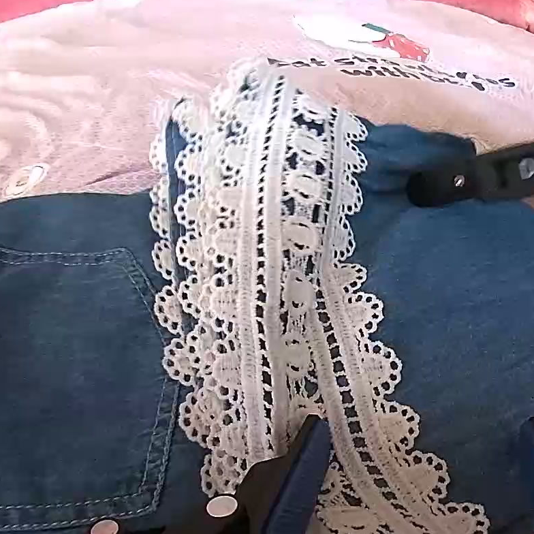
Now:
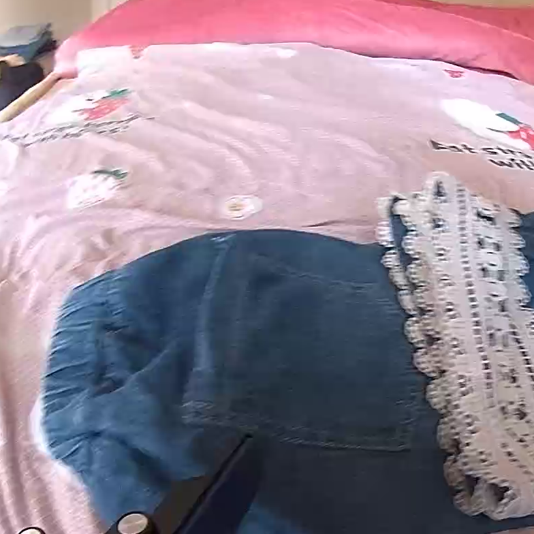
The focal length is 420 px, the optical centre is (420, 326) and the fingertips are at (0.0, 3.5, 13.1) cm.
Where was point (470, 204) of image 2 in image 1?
[289, 104]
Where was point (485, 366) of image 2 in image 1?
[264, 377]
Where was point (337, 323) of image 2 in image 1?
[59, 321]
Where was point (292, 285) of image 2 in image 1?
[6, 276]
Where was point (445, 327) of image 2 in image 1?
[208, 301]
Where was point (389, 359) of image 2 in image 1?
[129, 363]
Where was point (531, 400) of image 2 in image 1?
[339, 421]
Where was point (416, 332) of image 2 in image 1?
[169, 310]
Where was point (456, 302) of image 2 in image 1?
[234, 255]
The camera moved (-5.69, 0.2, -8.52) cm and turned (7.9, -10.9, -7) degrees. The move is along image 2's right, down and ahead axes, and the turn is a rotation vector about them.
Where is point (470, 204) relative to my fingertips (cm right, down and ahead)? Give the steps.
In image 1: (289, 104)
Lens distortion: too large to triangulate
Estimated depth ≈ 25.0 cm
Right of the camera ≈ 3.1 cm
Down from the camera ≈ -7.5 cm
Offset = (right, down, depth) − fingertips = (3.1, -7.5, 25.0) − (0.0, 3.5, 13.1) = (3.1, -11.0, 11.9) cm
Would closing now pinch that exact spot? no
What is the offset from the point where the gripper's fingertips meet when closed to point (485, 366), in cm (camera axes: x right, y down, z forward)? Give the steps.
In image 1: (264, 377)
Lens distortion: small
With the camera's turn undone = (264, 377) rotated by (-7.9, 10.9, 7) degrees = (339, 419)
Parallax in x = 339 − 485 = -146 px
Pixels from centre = 339 − 420 = -81 px
Depth = (focal length × move right − pixels from centre × move ahead) / parallax = (420 × (-5.69) − (-81) × (-8.52)) / (-146) = (-2389.8 − 690.12) / (-146) = -3079.92 / (-146) = 21.1 cm
Right of the camera = (x − centre x) × depth / focal length = (485 − 420) × 21.1 / 420 = 3.3 cm
Down from the camera = (y − centre y) × depth / focal length = (366 − 326) × 21.1 / 420 = 2.0 cm
Offset = (right, down, depth) − fingertips = (3.3, 2.0, 21.1) − (0.0, 3.5, 13.1) = (3.3, -1.5, 8.0) cm
Would closing now pinch that exact spot? no
